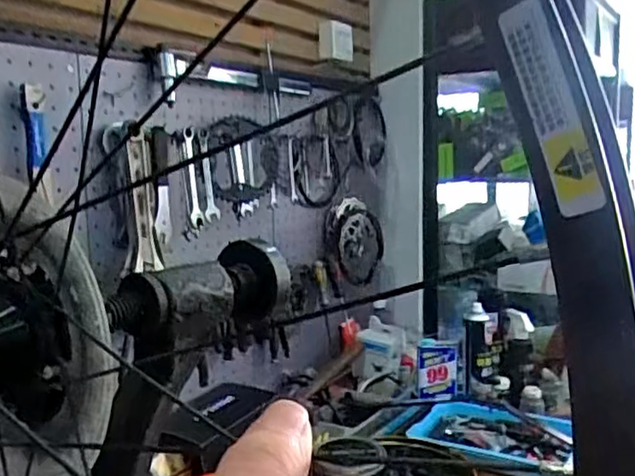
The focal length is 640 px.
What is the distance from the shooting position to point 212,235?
120.7 cm

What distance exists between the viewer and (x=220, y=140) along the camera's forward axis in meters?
1.194

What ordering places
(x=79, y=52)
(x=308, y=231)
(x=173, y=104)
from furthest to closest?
(x=308, y=231)
(x=173, y=104)
(x=79, y=52)

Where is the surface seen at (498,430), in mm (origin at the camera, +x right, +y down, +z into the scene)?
(384, 408, 1346)

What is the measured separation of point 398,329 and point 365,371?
0.181 m

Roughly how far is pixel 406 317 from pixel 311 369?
1.220ft

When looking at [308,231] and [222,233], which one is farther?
[308,231]

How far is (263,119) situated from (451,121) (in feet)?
1.755

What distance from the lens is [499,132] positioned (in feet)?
5.520

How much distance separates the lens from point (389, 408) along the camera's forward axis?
1.372 meters

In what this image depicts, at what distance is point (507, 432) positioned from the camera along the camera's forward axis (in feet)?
4.441

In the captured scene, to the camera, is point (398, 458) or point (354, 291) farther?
point (354, 291)

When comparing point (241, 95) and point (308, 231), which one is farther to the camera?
point (308, 231)

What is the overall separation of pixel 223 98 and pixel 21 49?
357 mm

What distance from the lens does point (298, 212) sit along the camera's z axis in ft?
4.697

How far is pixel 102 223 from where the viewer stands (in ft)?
3.307

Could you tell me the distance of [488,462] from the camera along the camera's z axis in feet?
3.908

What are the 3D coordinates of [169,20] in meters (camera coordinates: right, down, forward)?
(-0.247, -0.363, 1.094)

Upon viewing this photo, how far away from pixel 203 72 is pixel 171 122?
9.9 centimetres

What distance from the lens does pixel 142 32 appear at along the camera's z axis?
106.5 centimetres

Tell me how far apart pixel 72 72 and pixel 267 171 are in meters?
0.442

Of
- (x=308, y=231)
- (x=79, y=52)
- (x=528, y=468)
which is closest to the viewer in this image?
(x=79, y=52)

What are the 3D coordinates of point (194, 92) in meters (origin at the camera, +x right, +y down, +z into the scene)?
(-0.209, -0.248, 1.111)
